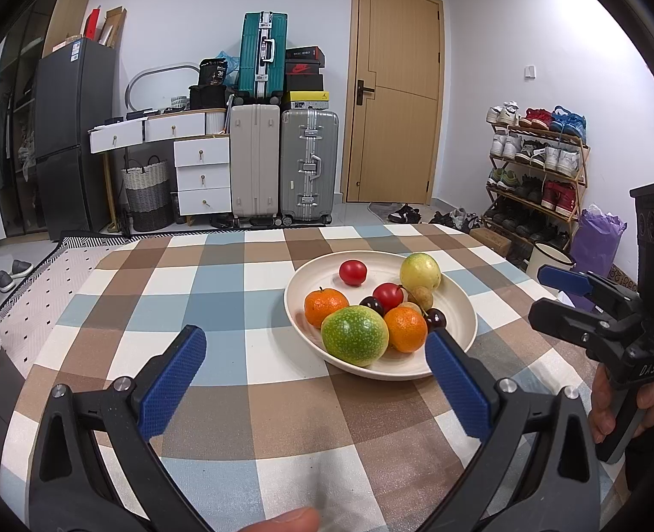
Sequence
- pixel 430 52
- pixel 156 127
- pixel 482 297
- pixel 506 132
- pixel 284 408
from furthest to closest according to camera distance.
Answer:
pixel 430 52, pixel 506 132, pixel 156 127, pixel 482 297, pixel 284 408

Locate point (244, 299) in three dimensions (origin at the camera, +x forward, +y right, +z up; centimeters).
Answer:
(32.3, -10.4, -4.3)

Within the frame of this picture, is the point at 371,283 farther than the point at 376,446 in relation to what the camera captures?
Yes

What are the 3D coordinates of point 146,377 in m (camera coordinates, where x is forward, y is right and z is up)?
(0.068, -0.060, -0.039)

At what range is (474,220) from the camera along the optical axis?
6.525ft

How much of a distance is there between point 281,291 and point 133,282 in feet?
0.755

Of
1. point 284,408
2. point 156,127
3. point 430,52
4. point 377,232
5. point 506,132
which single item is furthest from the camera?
point 430,52

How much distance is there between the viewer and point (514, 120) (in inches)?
54.14

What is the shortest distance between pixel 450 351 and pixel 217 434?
0.592ft

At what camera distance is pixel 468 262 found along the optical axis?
1.511 feet

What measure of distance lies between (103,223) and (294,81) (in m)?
1.736

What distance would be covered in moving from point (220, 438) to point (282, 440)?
0.049m

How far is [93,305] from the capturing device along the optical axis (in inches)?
10.07

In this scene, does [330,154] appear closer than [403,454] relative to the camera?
No

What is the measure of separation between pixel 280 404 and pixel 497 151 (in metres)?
2.161

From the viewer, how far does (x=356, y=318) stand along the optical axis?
0.727ft

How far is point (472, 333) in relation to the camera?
0.818 ft

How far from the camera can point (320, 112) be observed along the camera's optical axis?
5.152 feet

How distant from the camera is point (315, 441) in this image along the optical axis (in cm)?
17.2

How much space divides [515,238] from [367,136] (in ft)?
5.479

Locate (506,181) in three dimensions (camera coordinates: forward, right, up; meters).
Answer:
(1.537, 1.337, 0.599)

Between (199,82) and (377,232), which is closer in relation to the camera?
(377,232)

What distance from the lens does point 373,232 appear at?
54.4 centimetres
